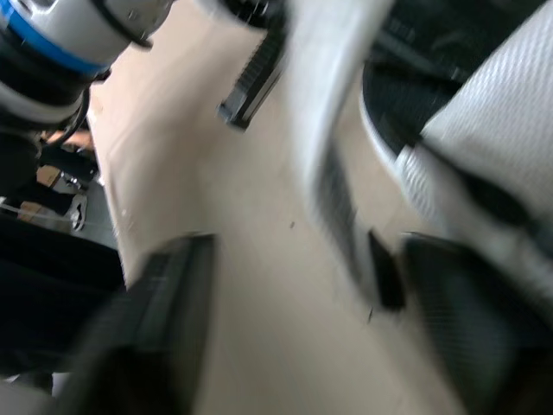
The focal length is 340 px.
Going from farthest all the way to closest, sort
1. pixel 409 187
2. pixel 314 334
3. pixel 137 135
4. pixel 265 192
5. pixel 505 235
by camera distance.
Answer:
pixel 137 135 → pixel 265 192 → pixel 314 334 → pixel 409 187 → pixel 505 235

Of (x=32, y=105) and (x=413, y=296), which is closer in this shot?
(x=413, y=296)

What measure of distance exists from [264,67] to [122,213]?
16.9 centimetres

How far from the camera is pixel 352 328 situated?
0.108m

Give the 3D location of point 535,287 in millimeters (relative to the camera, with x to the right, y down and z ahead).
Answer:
(50, 15, 63)

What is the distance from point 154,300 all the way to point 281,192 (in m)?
0.093

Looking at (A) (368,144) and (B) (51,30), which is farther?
(B) (51,30)

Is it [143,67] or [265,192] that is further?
[143,67]

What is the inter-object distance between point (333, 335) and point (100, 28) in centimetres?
17.1

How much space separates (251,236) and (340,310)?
56 millimetres

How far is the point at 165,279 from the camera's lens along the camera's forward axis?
0.068 metres

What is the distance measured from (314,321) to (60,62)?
0.179 metres

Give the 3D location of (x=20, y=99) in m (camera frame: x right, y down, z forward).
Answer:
(-0.137, -0.059, 0.179)

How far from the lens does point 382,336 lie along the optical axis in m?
0.101

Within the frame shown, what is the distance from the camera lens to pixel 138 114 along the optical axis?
0.927 ft

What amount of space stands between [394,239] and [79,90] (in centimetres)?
19.1

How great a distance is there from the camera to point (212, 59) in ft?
0.769

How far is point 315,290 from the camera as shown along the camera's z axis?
4.79 inches

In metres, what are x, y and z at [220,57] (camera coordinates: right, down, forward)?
(-0.038, -0.104, 0.227)

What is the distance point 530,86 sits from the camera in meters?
0.055

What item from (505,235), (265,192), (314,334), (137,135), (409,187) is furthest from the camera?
(137,135)

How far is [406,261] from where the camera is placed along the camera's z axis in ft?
0.309

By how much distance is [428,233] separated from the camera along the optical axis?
98 mm
